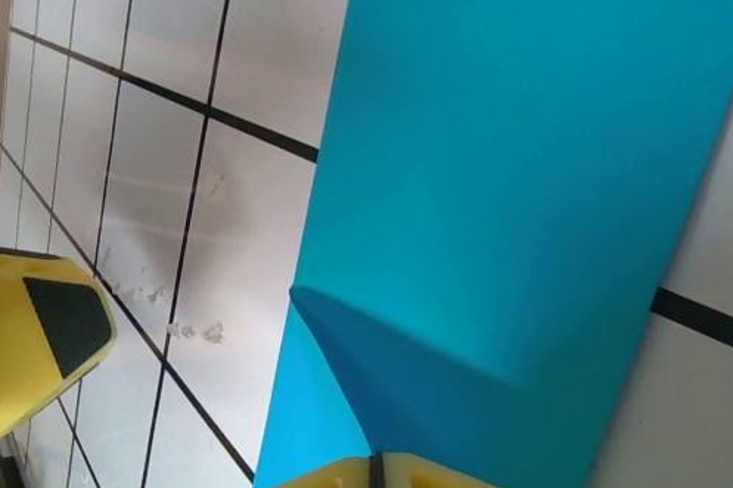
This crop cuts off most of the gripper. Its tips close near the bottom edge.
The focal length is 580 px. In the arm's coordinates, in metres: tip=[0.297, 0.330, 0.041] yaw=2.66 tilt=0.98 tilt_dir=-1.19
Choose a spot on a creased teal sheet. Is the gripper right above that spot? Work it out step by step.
Creased teal sheet: at (540, 65)
Spot straight below the gripper: (482, 460)
Offset right in the picture ≈ 0.017 m
Offset up in the picture ≈ 0.072 m
Picture right, in the arm's axes = (cos(yaw), sin(yaw)) = (cos(2.66), sin(2.66)) = (-0.886, 0.463)
Picture up, in the arm's axes = (-sin(yaw), cos(yaw)) = (-0.463, -0.886)
Move = offset right × picture right + offset up × picture up = 0.017 × (-0.886, 0.463) + 0.072 × (-0.463, -0.886) = (-0.048, -0.056) m
New position = tip + move = (0.297, 0.330) + (-0.048, -0.056) = (0.249, 0.274) m
Length of the move = √((-0.048)² + (-0.056)²) = 0.074 m
Lined up (within 0.02 m)? 0.074 ≥ 0.02, so no
